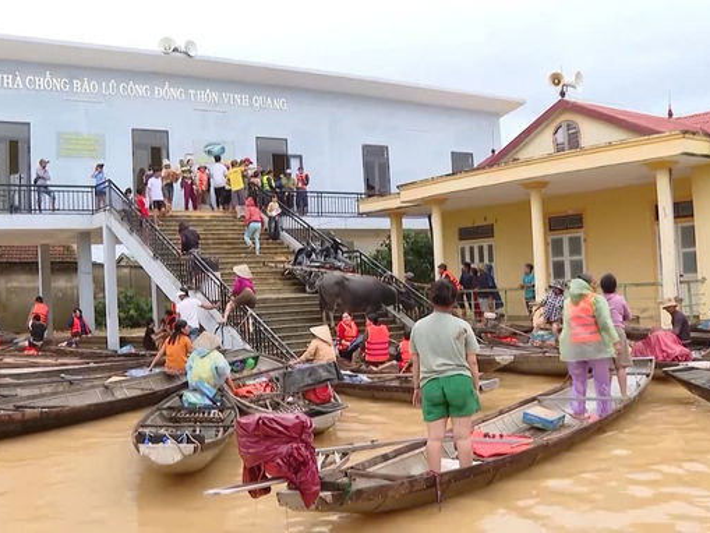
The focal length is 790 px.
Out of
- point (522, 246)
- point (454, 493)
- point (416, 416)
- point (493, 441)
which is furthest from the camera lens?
point (522, 246)

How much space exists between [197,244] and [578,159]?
7.93 meters

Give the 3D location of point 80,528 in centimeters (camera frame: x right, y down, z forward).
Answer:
(-229, 218, 643)

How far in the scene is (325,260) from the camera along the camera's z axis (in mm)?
17928

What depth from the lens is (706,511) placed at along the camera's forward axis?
6.41 metres

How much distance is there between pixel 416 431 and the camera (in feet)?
32.3

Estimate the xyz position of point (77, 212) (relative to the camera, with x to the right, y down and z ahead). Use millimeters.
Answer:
(-7017, -1359, 19512)

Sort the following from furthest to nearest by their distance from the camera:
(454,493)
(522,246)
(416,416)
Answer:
1. (522,246)
2. (416,416)
3. (454,493)

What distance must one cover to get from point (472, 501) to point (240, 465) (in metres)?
2.81

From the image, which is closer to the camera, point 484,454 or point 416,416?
point 484,454

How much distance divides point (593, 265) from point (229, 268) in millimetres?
8460

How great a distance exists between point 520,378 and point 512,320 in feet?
22.2

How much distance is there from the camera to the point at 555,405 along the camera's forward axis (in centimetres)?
952

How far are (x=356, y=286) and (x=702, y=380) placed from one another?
7321 millimetres

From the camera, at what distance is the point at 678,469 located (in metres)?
7.70

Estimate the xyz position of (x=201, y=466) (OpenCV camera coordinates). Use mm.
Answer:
(-1467, 1914, 7441)

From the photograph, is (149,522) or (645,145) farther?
(645,145)

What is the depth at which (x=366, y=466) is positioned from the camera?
20.7 ft

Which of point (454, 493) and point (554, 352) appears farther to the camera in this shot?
point (554, 352)

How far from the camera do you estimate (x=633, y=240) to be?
17.9 m

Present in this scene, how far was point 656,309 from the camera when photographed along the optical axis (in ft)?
55.8

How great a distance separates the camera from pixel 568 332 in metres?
8.77

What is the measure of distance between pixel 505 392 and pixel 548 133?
8.87m
